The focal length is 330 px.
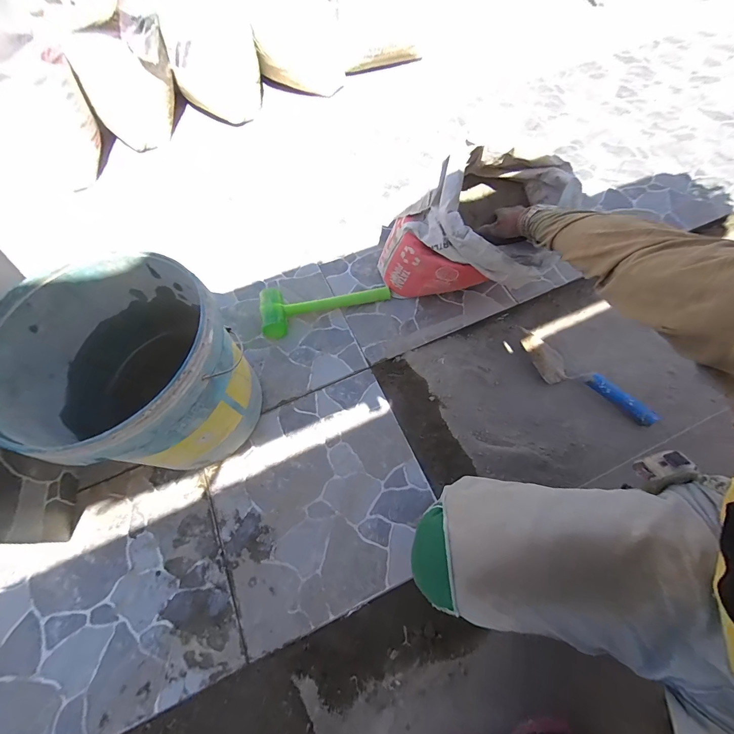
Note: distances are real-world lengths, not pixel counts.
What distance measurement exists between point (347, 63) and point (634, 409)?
1385 mm

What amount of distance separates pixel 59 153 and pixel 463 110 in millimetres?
1244

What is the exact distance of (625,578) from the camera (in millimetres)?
363

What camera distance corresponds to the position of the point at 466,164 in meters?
0.677

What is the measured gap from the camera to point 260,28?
102.9 centimetres

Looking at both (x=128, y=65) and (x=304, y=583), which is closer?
(x=304, y=583)

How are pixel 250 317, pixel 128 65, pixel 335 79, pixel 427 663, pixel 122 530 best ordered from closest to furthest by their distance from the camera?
pixel 427 663
pixel 122 530
pixel 250 317
pixel 128 65
pixel 335 79

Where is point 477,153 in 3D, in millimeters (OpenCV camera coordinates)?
(214, -414, 647)

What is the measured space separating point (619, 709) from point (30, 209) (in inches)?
68.70

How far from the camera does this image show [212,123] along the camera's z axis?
1.134m

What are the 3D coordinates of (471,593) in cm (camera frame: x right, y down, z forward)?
(12.4, 26.7, 39.4)

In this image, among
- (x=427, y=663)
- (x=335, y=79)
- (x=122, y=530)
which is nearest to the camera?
(x=427, y=663)

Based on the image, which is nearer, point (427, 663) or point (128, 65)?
point (427, 663)

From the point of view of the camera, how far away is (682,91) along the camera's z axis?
1110 millimetres

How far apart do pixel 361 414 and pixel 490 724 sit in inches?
21.44

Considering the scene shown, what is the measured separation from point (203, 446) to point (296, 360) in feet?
0.937

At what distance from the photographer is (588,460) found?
0.666 meters

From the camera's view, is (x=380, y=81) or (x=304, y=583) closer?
(x=304, y=583)

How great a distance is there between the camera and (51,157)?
0.964 meters

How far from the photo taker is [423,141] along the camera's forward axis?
104.2cm

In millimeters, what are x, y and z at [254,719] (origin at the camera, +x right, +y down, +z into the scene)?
(-176, 553, 523)

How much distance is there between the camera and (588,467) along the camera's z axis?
0.662m

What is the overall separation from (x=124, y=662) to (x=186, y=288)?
0.630 m
